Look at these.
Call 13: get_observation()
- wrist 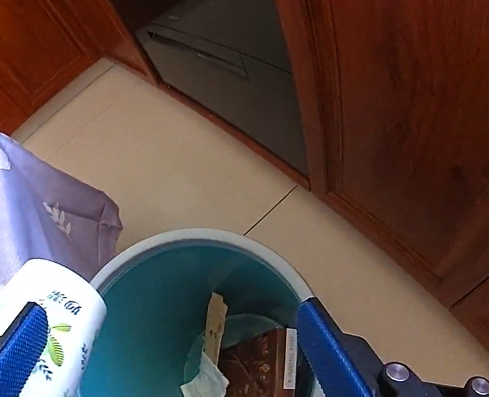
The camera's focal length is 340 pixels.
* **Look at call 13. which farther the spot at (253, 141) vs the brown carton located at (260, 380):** the spot at (253, 141)
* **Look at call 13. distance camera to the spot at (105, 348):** 299 mm
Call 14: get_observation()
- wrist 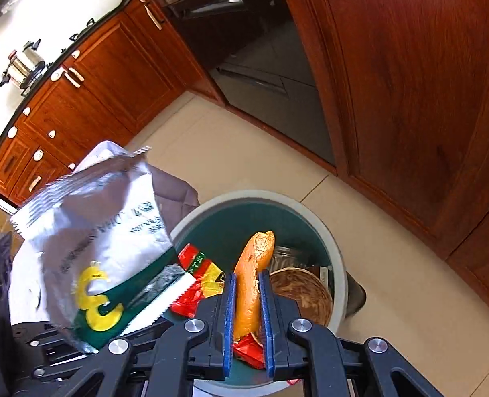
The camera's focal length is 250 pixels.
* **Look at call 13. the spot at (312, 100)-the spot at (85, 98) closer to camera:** the spot at (312, 100)
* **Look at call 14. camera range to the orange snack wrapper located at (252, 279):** 114 mm
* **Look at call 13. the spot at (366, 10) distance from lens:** 268 mm
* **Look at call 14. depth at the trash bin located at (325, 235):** 229 mm
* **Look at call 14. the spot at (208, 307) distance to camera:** 89 mm
